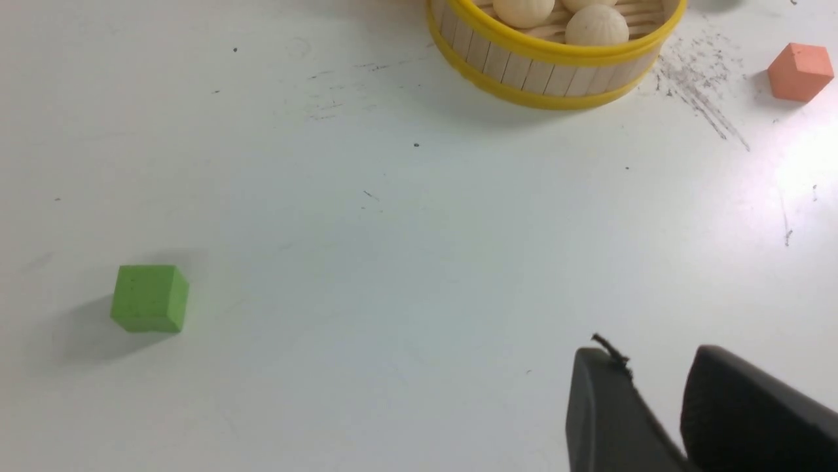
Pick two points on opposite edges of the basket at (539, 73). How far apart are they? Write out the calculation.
Actual span: about 18.2 cm
Edge pixels: (442, 54), (657, 54)
Span in pixels = 657 - 442 = 215 px
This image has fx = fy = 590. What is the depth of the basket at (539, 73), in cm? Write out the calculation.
Depth = focal length * actual span / span in pixels = 590 * 18.2 / 215 = 49.9 cm
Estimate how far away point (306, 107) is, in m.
0.494
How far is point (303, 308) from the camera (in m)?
0.415
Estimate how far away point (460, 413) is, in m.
0.390
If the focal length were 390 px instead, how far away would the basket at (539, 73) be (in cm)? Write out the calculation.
Depth = focal length * actual span / span in pixels = 390 * 18.2 / 215 = 33.0 cm
